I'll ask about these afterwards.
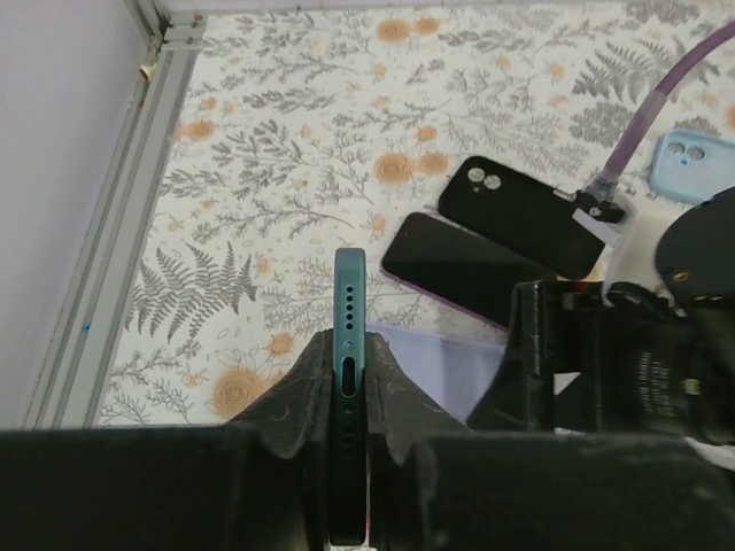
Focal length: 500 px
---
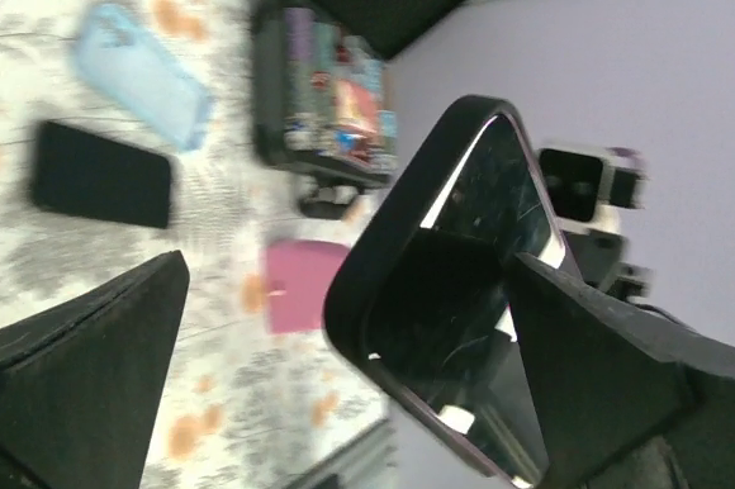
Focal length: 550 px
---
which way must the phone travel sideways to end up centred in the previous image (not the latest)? left
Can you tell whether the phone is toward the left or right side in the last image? left
